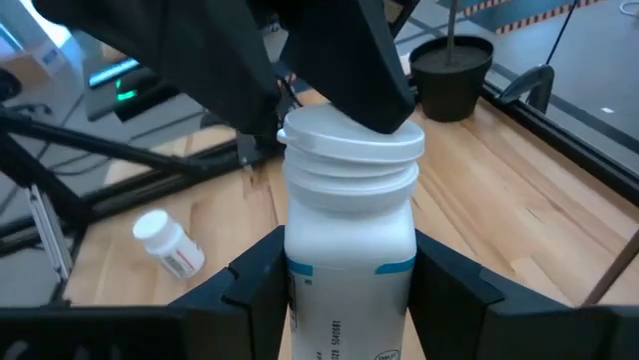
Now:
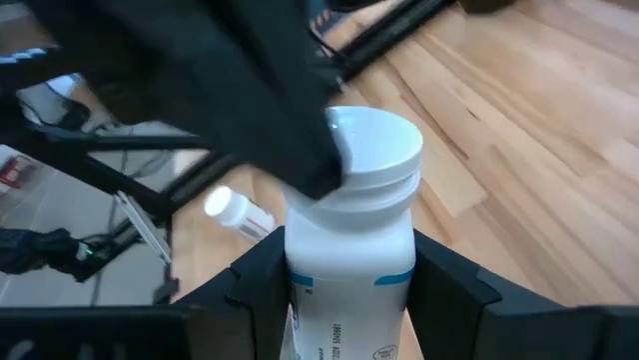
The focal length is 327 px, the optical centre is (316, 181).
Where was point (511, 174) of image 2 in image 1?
hidden
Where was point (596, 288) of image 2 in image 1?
out of view
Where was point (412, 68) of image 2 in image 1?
hidden
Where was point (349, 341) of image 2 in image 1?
moved
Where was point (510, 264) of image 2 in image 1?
hidden
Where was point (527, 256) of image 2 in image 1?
hidden
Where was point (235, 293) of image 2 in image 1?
on the gripper
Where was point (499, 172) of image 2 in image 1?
hidden
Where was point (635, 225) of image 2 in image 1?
hidden
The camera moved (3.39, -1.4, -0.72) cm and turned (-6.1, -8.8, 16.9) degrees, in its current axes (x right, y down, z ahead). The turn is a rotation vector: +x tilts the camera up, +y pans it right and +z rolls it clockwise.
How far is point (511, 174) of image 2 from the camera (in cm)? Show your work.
In image 1: hidden, so can't triangulate
Depth by eye ≈ 33.9 cm
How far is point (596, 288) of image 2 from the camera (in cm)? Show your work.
In image 1: out of view, so can't triangulate
Depth by eye ≈ 25.6 cm
